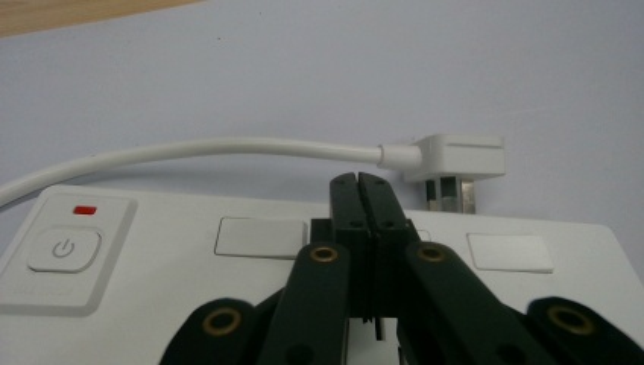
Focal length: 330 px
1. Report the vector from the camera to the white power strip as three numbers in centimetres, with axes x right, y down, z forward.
(-6.3, 2.3, 10.1)
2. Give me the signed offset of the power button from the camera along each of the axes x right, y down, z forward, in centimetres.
(-7.7, 1.9, 9.9)
